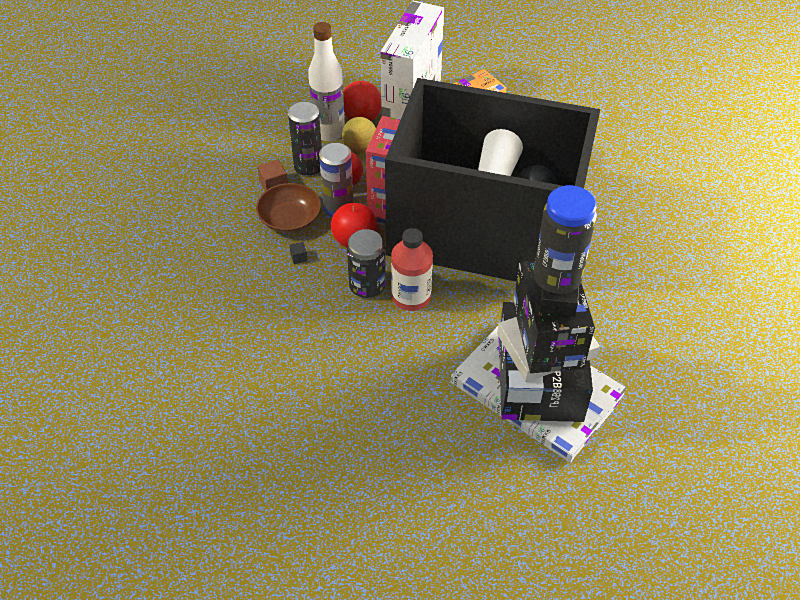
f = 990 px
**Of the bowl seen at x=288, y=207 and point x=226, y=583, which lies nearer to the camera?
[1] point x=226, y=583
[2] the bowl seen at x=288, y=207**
[1] point x=226, y=583

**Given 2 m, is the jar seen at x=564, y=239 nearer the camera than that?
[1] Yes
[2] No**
[1] Yes

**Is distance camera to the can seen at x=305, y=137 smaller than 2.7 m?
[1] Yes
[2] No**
[1] Yes

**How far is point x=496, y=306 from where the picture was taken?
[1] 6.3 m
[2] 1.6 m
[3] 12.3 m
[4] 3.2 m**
[2] 1.6 m

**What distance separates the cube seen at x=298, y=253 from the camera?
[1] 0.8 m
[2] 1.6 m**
[2] 1.6 m

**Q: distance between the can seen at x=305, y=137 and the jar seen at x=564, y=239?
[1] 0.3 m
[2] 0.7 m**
[2] 0.7 m

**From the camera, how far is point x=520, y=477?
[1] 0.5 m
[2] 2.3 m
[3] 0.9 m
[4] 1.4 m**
[4] 1.4 m

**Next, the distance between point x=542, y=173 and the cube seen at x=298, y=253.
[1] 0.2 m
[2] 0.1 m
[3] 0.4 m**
[3] 0.4 m

